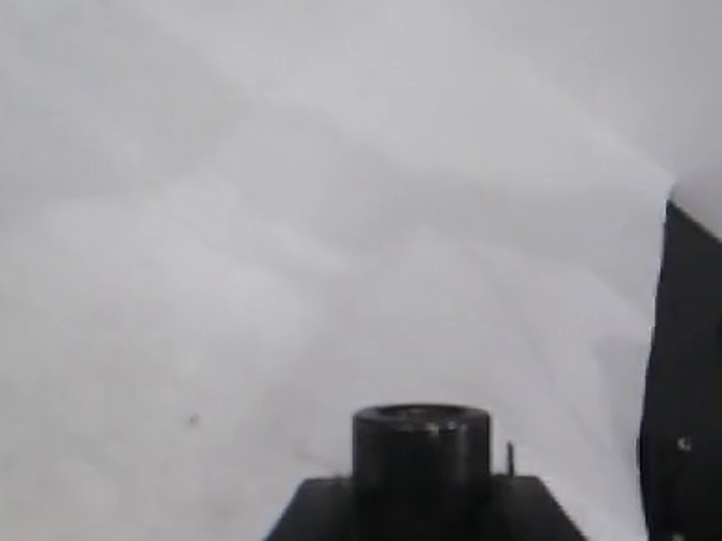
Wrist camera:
i need the depth for the spot at 202,181
I need it in cm.

44.1 cm

Identify whichever of the spot at 222,385 and the spot at 549,56 lies farther from the camera.

the spot at 549,56

What depth would a depth sensor at the camera report for the spot at 168,519? I need it in cm.

33.4 cm

Which is closer to the camera if you compare the spot at 137,265 and the spot at 555,51?

the spot at 137,265

Depth reading at the spot at 553,198? I need it in cm.

58.2 cm

How much distance lies between the spot at 555,51 and the spot at 168,519, point to point? I need it in cm.

46.4 cm

